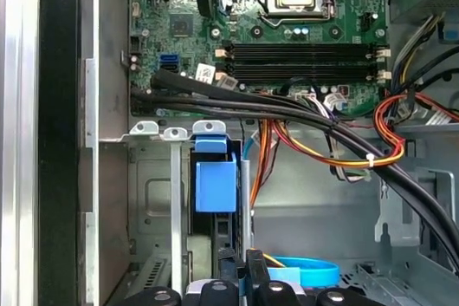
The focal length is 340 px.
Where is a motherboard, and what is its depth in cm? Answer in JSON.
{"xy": [247, 2], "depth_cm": 32.5}
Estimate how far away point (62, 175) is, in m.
0.161
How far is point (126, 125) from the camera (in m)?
0.316
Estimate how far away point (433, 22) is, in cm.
31.2
